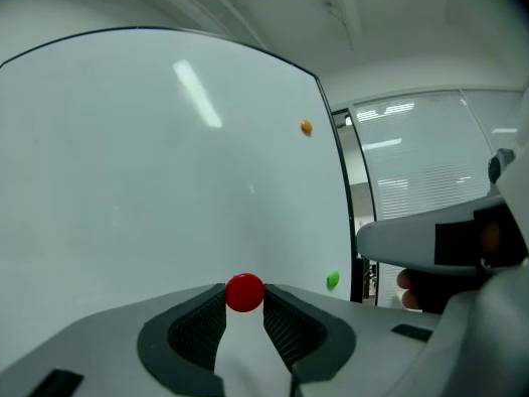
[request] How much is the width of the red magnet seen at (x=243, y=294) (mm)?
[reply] The red magnet seen at (x=243, y=294): about 26 mm.
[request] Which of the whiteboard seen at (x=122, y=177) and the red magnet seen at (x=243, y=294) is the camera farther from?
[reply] The whiteboard is deeper.
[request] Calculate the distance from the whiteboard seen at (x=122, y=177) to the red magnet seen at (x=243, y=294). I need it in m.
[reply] Approximately 0.19 m.
